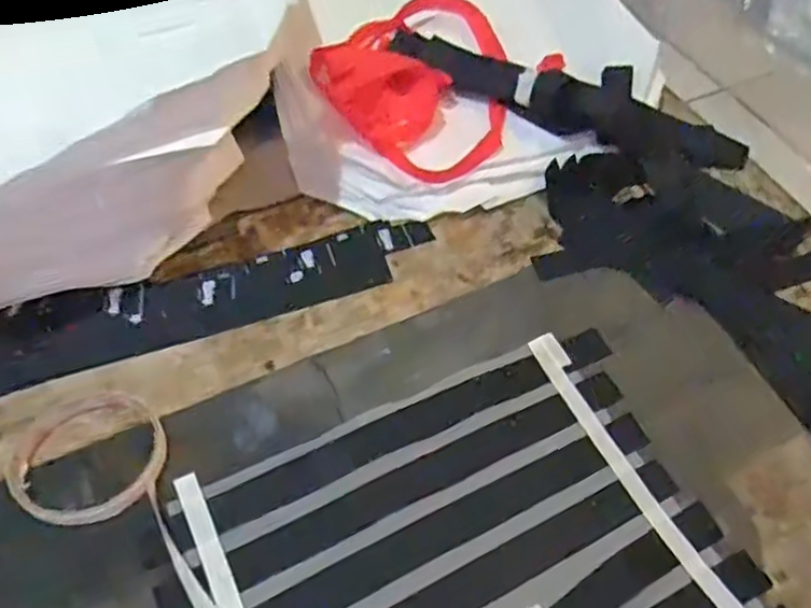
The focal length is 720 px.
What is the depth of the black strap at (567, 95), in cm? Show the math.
Edges: (389, 45), (747, 158)
True span ~ 33.9 cm
Span in the image = sqrt((747 - 389)**2 + (158 - 45)**2) = 375 px
Distance from the camera = focal length * true span / span in the image = 720 * 33.9 / 375 = 65.1 cm
